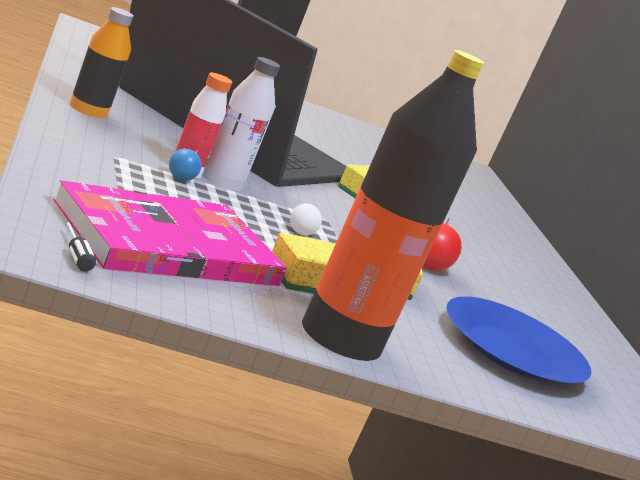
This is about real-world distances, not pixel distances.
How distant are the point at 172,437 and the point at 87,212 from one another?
44.55 inches

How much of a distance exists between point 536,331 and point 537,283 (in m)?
0.232

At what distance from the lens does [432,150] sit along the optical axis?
1.043m

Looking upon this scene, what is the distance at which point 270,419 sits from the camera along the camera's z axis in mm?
2393

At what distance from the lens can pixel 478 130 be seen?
476.8 cm

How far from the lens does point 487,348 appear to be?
50.18 inches

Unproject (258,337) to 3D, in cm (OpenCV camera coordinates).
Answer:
(-5.9, 9.3, 108.0)

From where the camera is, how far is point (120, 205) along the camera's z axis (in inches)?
46.40

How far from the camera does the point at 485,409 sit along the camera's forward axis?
3.719 ft

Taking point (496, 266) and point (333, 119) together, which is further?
point (333, 119)

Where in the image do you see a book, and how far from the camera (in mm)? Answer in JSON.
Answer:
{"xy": [167, 235], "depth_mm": 1155}

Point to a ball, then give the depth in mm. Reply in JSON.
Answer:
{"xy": [305, 219], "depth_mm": 1361}

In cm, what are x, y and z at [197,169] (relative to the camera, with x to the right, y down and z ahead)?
(-14.9, -8.6, 137.7)

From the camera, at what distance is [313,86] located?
510.9 cm

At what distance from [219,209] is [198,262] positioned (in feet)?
0.513

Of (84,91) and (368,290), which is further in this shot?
(84,91)

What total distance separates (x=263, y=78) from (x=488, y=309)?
0.393 meters

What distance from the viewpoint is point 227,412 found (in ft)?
7.709

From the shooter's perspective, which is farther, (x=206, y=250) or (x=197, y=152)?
(x=197, y=152)
